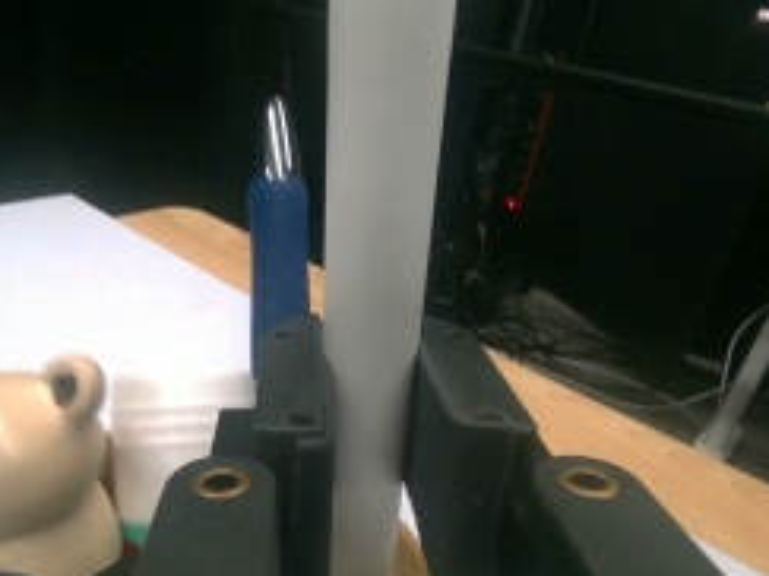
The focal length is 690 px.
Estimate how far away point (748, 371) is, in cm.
136.6
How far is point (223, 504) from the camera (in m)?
0.062
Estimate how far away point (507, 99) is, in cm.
185.8
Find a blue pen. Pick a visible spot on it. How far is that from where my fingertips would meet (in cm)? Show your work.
Where the fingertips would meet: at (343, 369), depth: about 11.2 cm
Blue pen: at (276, 194), depth: about 12.7 cm
Ahead = object depth - fingertip depth = 12.7 - 11.2 = 1.5 cm
Right of the fingertips: about -1.1 cm
Down from the fingertips: about -3.1 cm
Total distance = sqrt(ahead^2 + right^2 + down^2) = sqrt(1.5^2 + (-1.1)^2 + (-3.1)^2) = 3.6 cm
